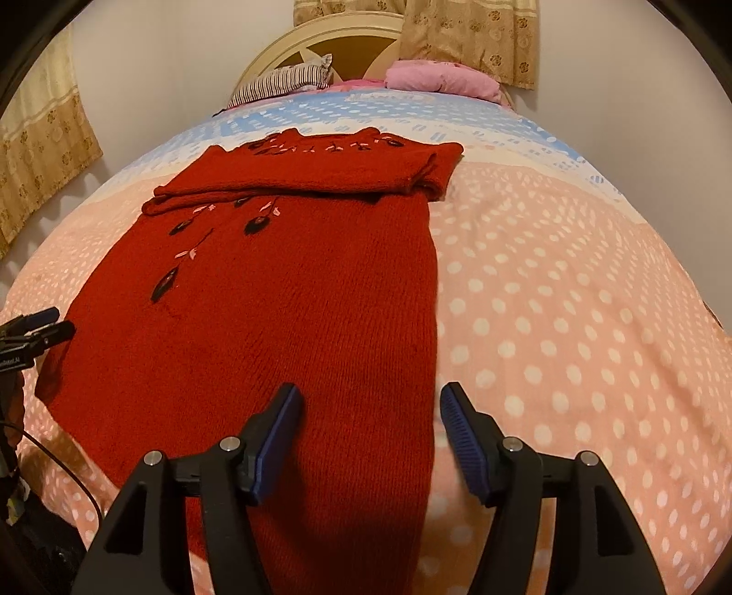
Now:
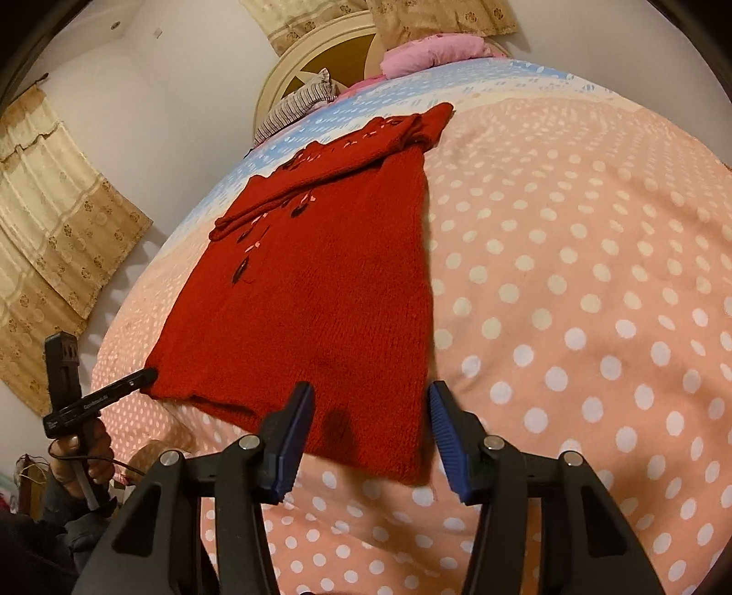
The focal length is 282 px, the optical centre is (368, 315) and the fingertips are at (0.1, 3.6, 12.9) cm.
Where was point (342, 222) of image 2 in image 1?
[318, 266]
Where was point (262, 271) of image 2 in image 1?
[192, 301]
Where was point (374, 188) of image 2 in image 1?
[366, 231]
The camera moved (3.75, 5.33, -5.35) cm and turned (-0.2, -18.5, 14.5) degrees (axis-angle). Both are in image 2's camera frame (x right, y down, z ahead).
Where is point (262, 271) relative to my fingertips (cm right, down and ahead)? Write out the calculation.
Same point in image 1: (192, 301)
Lens distortion: too large to triangulate
Depth ~ 23.7 cm
Right of the camera ~ -9.5 cm
Down from the camera ~ -3.9 cm
Offset = (right, down, depth) - fingertips = (-9.5, -3.9, 23.7) - (0.1, 3.6, 12.9) = (-9.6, -7.5, 10.8) cm
Between the fingers? no
